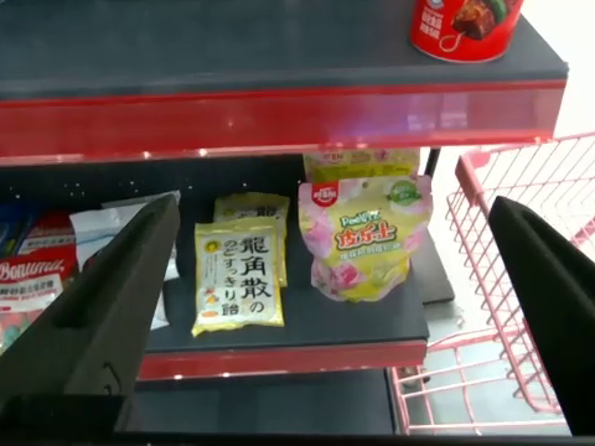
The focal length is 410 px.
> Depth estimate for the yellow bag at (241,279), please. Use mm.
611
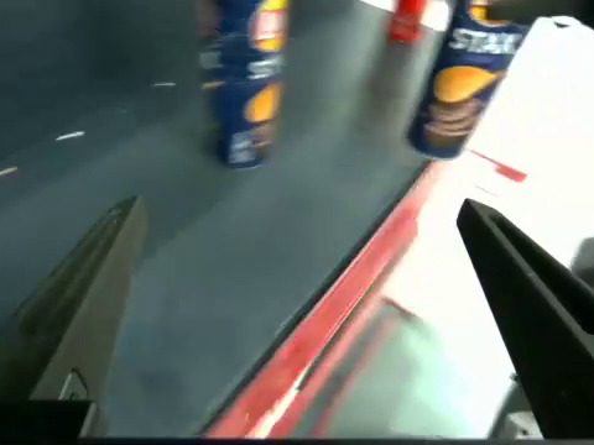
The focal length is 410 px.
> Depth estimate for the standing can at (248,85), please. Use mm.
369
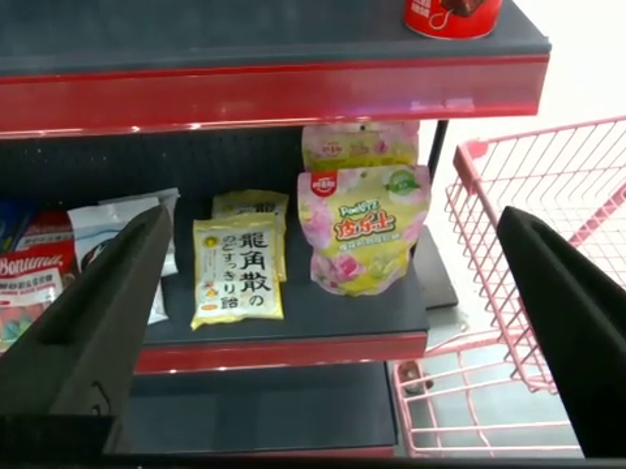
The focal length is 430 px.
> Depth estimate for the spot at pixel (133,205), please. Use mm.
681
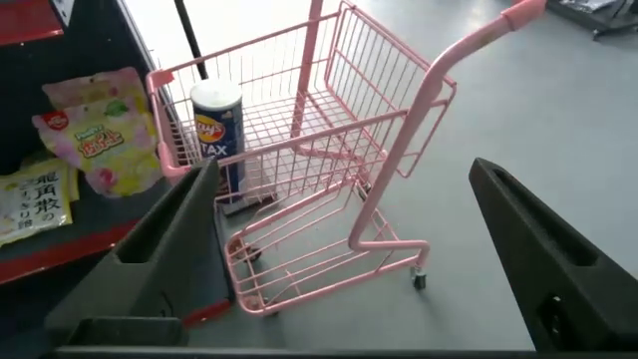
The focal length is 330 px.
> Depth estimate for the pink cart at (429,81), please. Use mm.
455
